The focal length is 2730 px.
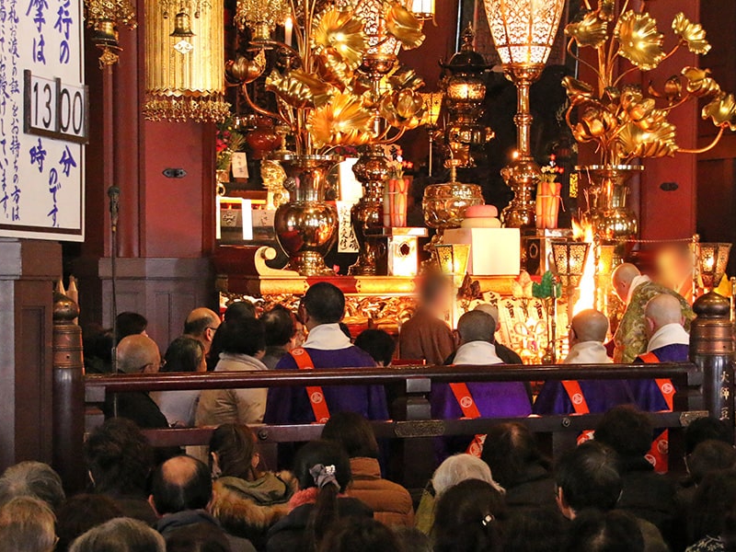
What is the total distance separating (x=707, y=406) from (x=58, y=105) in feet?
10.8

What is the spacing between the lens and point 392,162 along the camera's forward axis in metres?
23.6

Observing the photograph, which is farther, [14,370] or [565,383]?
[565,383]

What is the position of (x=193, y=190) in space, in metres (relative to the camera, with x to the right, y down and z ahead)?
(-1.38, -0.68, 21.68)

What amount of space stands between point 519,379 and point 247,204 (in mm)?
14132

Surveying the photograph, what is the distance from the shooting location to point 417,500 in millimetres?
10410

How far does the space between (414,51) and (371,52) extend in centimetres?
1062

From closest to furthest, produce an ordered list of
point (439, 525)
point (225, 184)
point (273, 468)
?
point (439, 525) < point (273, 468) < point (225, 184)

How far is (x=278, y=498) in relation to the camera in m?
8.27

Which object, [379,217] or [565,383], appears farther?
[379,217]

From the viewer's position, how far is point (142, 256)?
21141 mm

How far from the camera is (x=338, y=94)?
17958mm

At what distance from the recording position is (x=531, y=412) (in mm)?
11769

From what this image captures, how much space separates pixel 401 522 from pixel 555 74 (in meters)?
22.2

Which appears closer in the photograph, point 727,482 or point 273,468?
point 727,482

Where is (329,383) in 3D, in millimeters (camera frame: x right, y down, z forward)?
(-141, 397, 10111)

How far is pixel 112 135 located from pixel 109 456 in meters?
13.0

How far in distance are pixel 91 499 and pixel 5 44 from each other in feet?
7.39

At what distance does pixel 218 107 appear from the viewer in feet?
49.8

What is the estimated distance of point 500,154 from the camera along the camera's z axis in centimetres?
3047

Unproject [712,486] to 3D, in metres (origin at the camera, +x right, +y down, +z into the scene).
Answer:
(0.93, 0.57, 7.38)

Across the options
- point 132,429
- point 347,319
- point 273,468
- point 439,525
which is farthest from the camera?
point 347,319

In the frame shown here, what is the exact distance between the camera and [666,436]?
12.0 m
